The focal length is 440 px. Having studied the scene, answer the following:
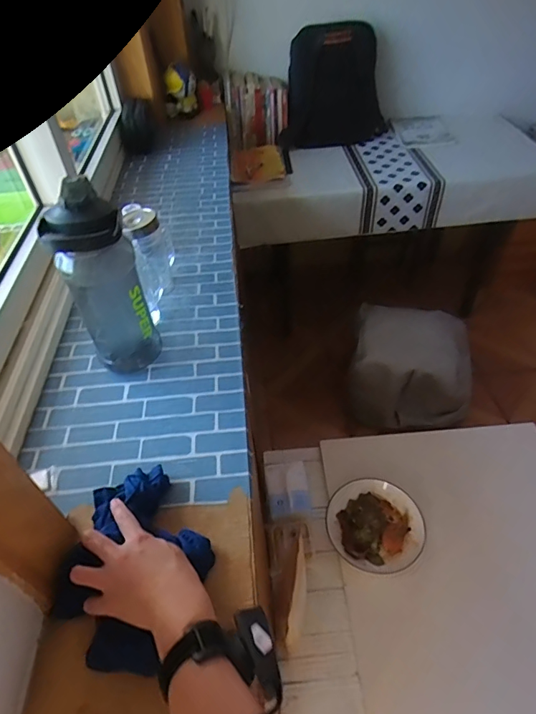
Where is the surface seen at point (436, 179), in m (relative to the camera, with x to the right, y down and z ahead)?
(0.555, -0.586, 1.464)

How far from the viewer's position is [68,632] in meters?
0.465

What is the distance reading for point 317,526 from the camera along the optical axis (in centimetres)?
96.0

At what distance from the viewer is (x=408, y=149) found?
159.6cm

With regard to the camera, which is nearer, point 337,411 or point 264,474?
point 264,474

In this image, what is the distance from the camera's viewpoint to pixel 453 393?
1587mm

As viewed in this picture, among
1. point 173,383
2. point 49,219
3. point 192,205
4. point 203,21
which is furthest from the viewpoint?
point 203,21

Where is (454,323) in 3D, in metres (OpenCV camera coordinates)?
(0.688, -0.126, 1.636)

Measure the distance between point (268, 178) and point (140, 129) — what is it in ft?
1.448

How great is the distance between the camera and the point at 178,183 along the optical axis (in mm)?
1200

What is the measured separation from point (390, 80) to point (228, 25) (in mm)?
626

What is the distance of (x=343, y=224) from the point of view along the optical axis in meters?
1.590

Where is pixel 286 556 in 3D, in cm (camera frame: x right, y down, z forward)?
(3.8, 42.0, 92.9)

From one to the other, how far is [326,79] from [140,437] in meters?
1.428

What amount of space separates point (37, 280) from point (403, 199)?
116.8 centimetres

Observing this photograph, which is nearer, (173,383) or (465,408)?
(173,383)

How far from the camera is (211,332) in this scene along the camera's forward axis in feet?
2.617

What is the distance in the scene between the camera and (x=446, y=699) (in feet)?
2.642

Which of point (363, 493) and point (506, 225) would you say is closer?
point (363, 493)

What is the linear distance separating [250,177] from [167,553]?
135.1 centimetres

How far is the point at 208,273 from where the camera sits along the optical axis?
922 mm

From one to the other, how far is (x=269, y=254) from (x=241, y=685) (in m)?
1.645

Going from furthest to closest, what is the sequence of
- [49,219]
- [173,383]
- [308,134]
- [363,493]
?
[308,134]
[363,493]
[173,383]
[49,219]
